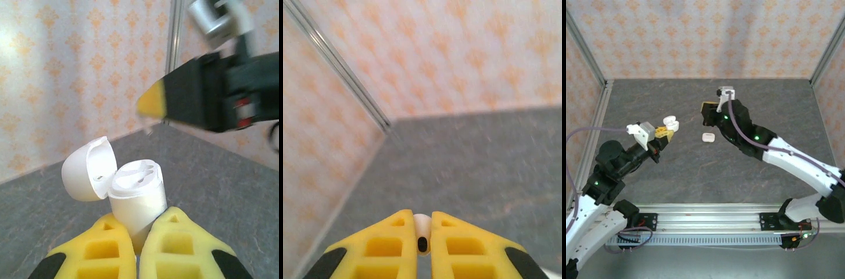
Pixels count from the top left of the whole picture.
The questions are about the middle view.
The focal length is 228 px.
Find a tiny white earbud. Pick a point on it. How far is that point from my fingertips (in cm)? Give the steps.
Where the fingertips would meet: at (425, 223), depth ≈ 9.3 cm
Tiny white earbud: at (421, 223), depth ≈ 8.9 cm
Forward = object depth - fingertip depth = 8.9 - 9.3 = -0.4 cm
Right of the fingertips ≈ -0.2 cm
Down from the fingertips ≈ -0.1 cm
Distance = √(forward² + right² + down²) = √((-0.4)² + (-0.2)² + (-0.1)²) = 0.5 cm
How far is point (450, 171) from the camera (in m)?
0.553
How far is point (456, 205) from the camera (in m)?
0.479
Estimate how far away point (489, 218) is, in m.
0.428
